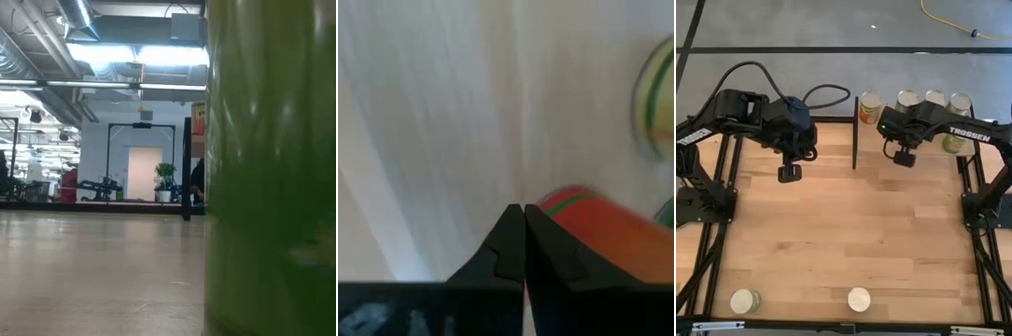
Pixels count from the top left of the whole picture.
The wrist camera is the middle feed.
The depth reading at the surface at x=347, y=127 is 22.8 centimeters.
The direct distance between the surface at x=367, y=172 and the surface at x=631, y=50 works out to 20.9 centimeters.
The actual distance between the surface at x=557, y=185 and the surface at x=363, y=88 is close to 9.4 centimeters.
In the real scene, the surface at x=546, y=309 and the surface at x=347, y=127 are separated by 21.6 centimeters, point to point.
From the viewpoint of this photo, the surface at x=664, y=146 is 14.7 centimeters away.
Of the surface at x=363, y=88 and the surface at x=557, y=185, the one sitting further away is the surface at x=557, y=185.
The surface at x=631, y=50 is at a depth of 14.2 centimeters.
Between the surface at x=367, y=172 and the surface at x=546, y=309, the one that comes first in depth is the surface at x=546, y=309.
